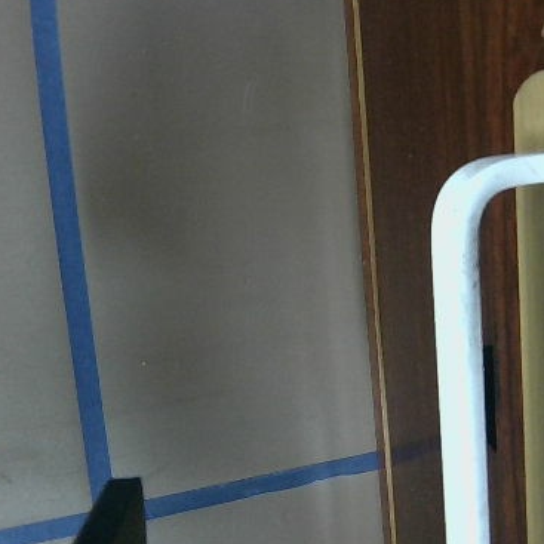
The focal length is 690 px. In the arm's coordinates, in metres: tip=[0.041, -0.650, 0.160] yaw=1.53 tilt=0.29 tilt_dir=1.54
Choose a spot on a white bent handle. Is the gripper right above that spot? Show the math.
White bent handle: at (481, 180)
Going straight down, the gripper lands at: (221, 332)
Offset right in the picture ≈ 0.038 m
Offset up in the picture ≈ 0.071 m
Picture right, in the arm's axes = (cos(yaw), sin(yaw)) = (cos(1.53), sin(1.53)) = (0.041, 0.999)
Picture up, in the arm's axes = (-sin(yaw), cos(yaw)) = (-0.999, 0.041)
Move = offset right × picture right + offset up × picture up = 0.038 × (0.041, 0.999) + 0.071 × (-0.999, 0.041) = (-0.069, 0.041) m
Target = tip + move = (0.041, -0.650) + (-0.069, 0.041) = (-0.028, -0.609) m
Distance to move = √((-0.069)² + 0.041²) = 0.080 m
Lined up (within 0.02 m)? 0.080 ≥ 0.02, so no
